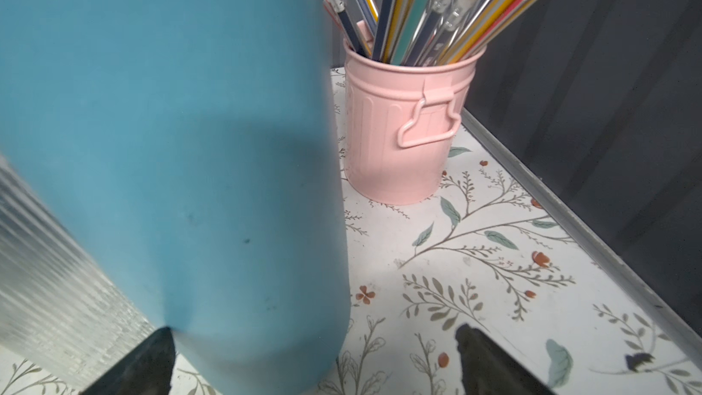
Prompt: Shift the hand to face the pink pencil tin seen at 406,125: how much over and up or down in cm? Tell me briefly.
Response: Jog 5.4 cm to the right and 3.4 cm up.

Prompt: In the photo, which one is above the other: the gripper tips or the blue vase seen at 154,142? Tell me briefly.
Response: The blue vase seen at 154,142 appears above the gripper tips in the photo.

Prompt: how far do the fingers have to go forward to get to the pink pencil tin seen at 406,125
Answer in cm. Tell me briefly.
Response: Close to 12.2 cm.

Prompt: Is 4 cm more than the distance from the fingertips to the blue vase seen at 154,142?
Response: no

